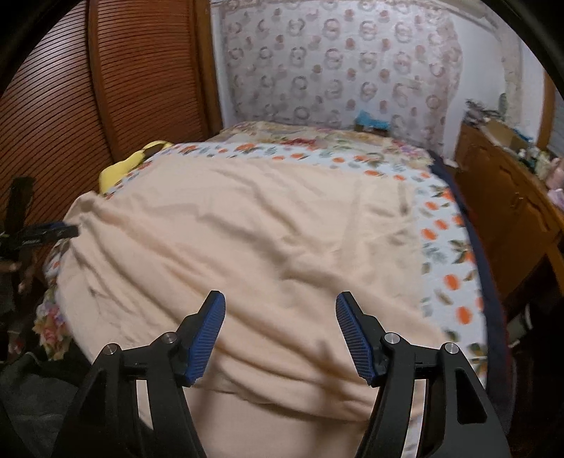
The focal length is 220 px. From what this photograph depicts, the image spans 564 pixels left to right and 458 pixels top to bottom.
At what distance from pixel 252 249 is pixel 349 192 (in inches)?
5.98

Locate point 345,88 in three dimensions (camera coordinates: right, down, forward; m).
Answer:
(0.576, -1.353, 1.534)

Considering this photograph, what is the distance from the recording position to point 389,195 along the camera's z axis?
0.881 feet

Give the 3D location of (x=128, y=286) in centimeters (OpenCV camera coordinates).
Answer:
(-16.4, 5.0, 18.9)

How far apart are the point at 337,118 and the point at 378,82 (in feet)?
1.77

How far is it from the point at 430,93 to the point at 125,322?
2.24 meters

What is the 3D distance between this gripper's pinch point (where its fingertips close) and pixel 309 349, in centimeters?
4.6

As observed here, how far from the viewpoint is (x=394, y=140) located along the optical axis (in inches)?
45.13

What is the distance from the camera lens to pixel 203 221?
0.835ft

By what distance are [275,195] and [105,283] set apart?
0.24m

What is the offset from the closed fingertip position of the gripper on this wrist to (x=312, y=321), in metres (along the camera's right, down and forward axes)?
(0.023, 0.025, 0.026)

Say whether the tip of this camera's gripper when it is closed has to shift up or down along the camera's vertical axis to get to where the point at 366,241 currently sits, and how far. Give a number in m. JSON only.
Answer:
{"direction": "up", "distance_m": 0.035}

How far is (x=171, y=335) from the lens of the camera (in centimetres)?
7.2

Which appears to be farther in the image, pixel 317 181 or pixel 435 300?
pixel 317 181

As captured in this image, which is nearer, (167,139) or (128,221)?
(128,221)

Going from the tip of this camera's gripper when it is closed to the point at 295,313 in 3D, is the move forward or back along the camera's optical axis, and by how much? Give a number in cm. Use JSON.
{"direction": "forward", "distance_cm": 3.4}

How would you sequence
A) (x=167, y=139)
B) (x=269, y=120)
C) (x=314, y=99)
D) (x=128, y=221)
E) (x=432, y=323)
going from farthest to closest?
(x=269, y=120) > (x=314, y=99) > (x=167, y=139) > (x=128, y=221) > (x=432, y=323)

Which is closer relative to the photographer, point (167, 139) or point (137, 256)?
point (137, 256)

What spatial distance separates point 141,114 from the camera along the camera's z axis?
2.502 ft

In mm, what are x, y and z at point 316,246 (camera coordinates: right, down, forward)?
(35, 6, 216)

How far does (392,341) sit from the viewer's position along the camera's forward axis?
69 mm

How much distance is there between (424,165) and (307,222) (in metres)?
1.08

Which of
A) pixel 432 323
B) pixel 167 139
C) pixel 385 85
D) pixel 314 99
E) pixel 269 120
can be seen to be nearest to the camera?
pixel 432 323

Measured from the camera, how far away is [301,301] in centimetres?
17.0

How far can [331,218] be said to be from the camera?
24.4 centimetres

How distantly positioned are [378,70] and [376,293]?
6.683ft

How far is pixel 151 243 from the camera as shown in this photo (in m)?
0.23
